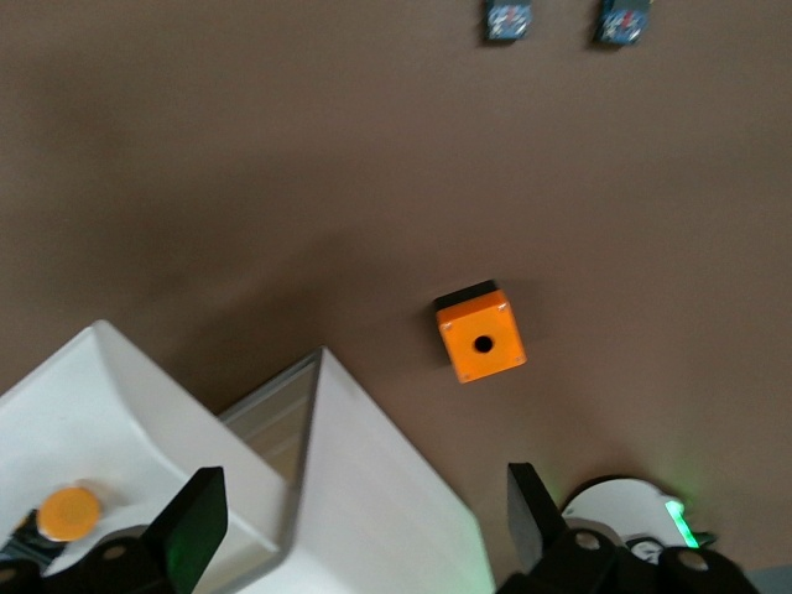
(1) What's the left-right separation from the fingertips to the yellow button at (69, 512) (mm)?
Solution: left: 227 mm
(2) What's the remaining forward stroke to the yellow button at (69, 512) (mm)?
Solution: 171 mm
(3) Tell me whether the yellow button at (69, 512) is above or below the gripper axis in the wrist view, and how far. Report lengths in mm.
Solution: down: 116 mm
